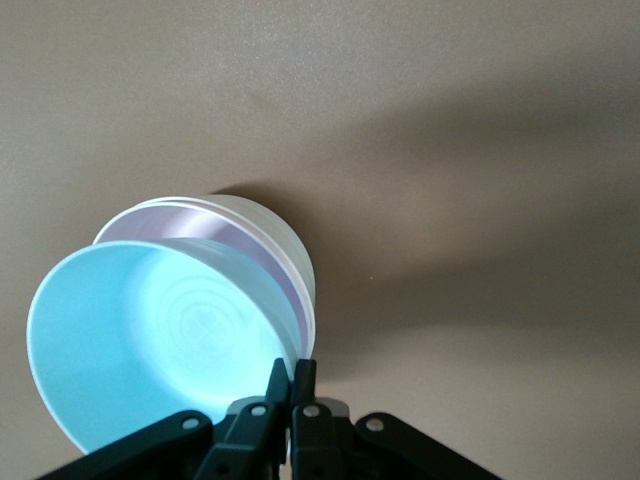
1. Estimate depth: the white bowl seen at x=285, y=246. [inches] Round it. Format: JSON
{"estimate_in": 7}
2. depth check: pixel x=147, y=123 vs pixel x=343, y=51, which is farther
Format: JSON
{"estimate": "pixel x=147, y=123"}
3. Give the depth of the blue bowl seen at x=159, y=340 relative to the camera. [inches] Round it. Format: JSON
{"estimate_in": 8}
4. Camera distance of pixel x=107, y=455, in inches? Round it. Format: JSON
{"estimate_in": 4}
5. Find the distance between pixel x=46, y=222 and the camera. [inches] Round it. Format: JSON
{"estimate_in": 10}
